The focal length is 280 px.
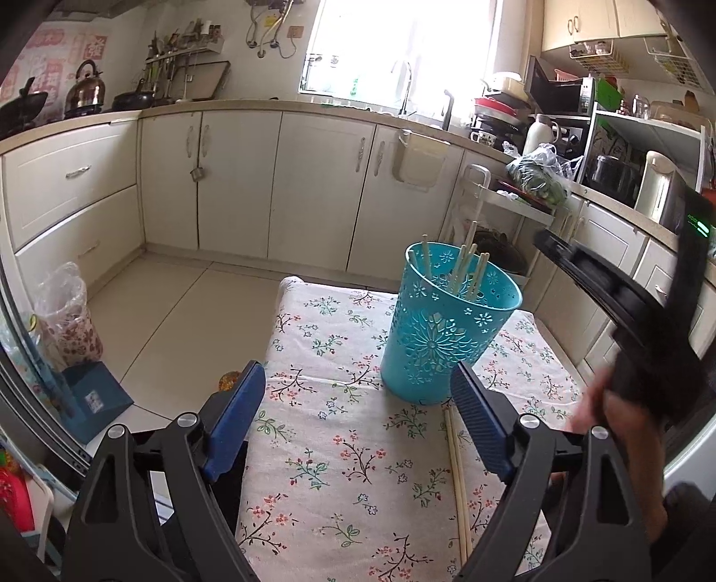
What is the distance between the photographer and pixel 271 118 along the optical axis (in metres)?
0.884

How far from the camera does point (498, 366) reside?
37.9cm

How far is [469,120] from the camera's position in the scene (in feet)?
4.362

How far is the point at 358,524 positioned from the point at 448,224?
1.124m

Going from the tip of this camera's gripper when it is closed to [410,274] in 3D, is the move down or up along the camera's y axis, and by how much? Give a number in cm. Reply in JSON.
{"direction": "up", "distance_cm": 5.0}

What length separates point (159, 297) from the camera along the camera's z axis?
3.100 ft

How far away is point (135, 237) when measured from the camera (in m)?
1.051

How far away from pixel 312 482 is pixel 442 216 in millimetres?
1097

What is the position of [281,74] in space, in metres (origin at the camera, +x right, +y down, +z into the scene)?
(-0.424, -1.226, 1.169)

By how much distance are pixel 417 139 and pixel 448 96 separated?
26.13 inches

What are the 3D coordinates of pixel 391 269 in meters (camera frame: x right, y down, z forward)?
(0.161, -0.096, 1.244)

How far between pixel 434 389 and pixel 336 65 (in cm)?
167.9

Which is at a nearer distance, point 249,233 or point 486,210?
point 486,210

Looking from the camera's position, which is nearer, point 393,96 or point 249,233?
point 249,233

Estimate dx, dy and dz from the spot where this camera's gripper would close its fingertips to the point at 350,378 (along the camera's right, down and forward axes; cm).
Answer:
(-0.6, 6.9, 18.7)

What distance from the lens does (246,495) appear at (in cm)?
17.3

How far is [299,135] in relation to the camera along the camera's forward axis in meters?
0.928

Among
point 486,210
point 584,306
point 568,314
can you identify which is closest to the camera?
point 584,306

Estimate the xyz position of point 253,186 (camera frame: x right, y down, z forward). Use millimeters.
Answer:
(-423, -435, 1031)

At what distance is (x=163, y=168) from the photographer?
0.945 meters

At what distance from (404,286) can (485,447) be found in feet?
0.639

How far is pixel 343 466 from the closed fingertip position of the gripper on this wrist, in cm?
15.7

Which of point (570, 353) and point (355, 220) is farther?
point (355, 220)

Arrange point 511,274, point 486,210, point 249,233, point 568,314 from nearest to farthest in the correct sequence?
point 568,314 < point 511,274 < point 486,210 < point 249,233

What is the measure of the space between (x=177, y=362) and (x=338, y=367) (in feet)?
2.265

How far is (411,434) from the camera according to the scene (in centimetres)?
26.4

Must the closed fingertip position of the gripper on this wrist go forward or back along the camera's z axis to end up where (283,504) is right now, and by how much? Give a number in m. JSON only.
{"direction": "forward", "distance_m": 0.043}
